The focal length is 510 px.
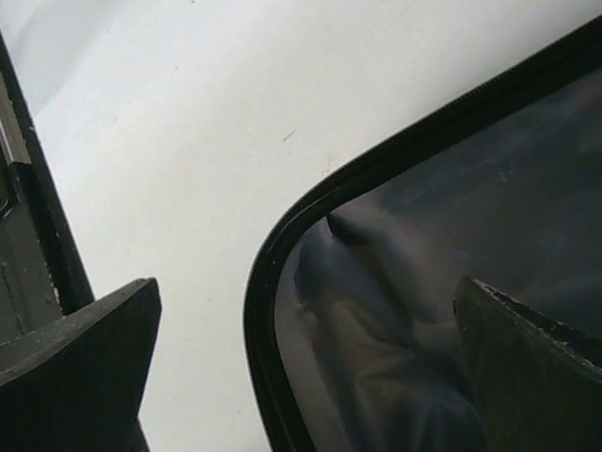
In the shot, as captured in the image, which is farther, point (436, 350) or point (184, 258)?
point (184, 258)

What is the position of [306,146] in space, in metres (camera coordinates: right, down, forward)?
(0.004, -0.057, 0.368)

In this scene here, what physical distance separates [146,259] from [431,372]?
25.5 centimetres

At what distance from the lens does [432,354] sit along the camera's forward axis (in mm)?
306

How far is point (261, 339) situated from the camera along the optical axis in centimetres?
24.6

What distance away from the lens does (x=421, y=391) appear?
28.7cm

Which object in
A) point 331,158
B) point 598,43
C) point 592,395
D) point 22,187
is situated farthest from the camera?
point 22,187

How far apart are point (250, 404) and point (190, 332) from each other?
0.249 feet

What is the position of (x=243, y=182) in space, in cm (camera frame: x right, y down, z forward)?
(-4.4, -3.3, 39.2)

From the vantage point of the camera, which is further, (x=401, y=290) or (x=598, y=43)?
(x=401, y=290)

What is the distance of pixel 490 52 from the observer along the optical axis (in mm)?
311

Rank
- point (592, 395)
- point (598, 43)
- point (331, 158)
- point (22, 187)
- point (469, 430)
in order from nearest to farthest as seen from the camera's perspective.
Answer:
point (592, 395) < point (598, 43) < point (469, 430) < point (331, 158) < point (22, 187)

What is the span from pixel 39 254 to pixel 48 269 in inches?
0.79

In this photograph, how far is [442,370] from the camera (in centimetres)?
29.9

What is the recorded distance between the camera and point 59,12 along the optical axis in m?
0.50

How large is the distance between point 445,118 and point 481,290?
3.94 inches

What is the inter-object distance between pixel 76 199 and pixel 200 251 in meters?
0.15

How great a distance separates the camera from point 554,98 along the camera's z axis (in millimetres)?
205

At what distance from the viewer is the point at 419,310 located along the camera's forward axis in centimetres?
30.5

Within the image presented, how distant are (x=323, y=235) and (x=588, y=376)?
7.08 inches

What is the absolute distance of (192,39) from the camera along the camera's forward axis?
422 mm

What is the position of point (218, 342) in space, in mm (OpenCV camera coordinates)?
(-64, 91, 397)

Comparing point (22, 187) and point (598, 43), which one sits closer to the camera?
point (598, 43)
